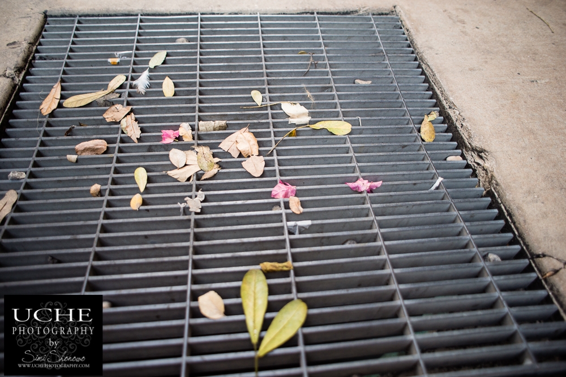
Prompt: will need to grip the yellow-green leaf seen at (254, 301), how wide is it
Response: Close to 2.5 cm.

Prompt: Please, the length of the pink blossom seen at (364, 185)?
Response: 4.2 cm, roughly.

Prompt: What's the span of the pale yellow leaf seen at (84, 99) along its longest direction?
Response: 7.0 cm or so.

